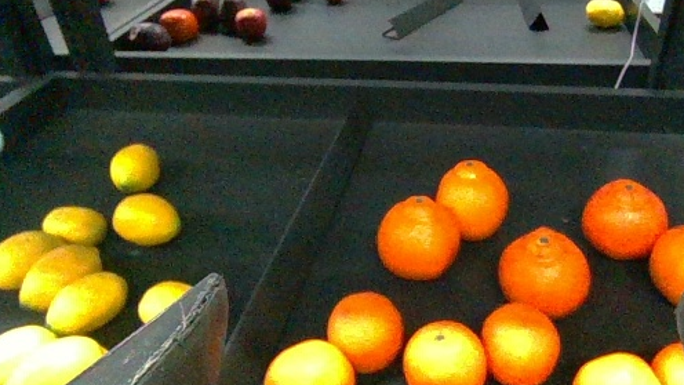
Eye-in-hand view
Query: Quick check: width of the lemon at (90, 302)? No need to be exact.
Result: Maybe 55 mm.
Query: How far is the lemon at (90, 302) from me, looking through this camera? No need to be exact.
Result: The camera is 571 mm from the lemon at (90, 302).
